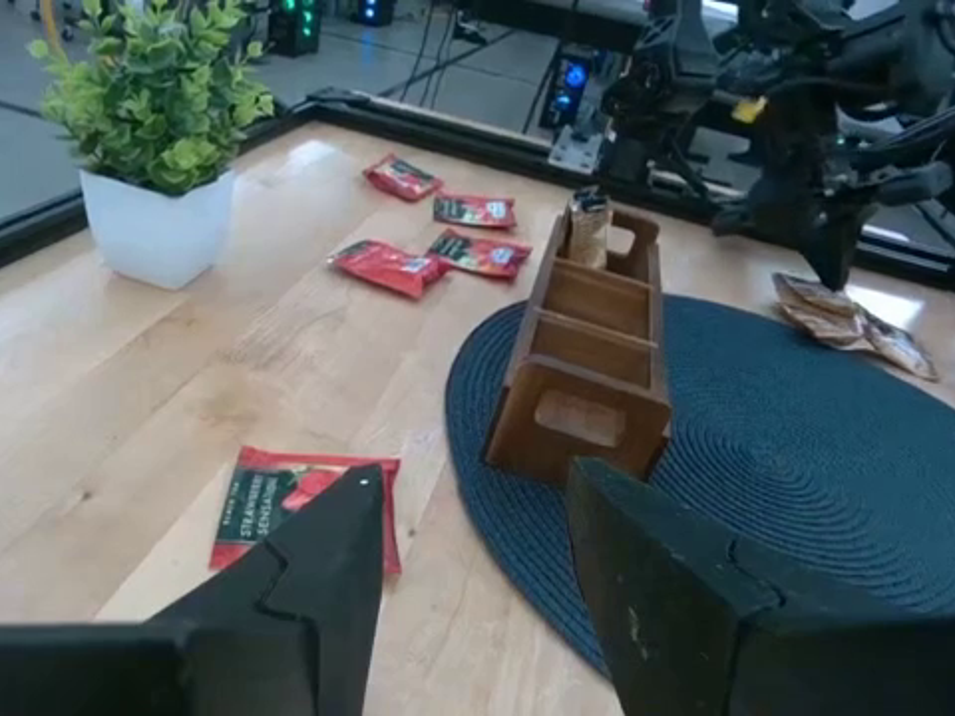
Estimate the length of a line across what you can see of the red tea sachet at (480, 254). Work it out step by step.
Real size: about 7.2 cm
Edge pixels: (432, 245), (519, 263)
Size in the image = sqrt((519 - 432)^2 + (263 - 245)^2) = 89 px
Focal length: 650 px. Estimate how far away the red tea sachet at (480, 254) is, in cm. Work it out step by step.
Distance = focal length * real size / size in the image = 650 * 7.2 / 89 = 52.6 cm
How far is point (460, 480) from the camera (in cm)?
31.6
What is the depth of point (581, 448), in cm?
30.5
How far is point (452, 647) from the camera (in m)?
0.244
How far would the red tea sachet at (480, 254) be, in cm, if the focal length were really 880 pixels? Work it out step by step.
Distance = focal length * real size / size in the image = 880 * 7.2 / 89 = 71.2 cm
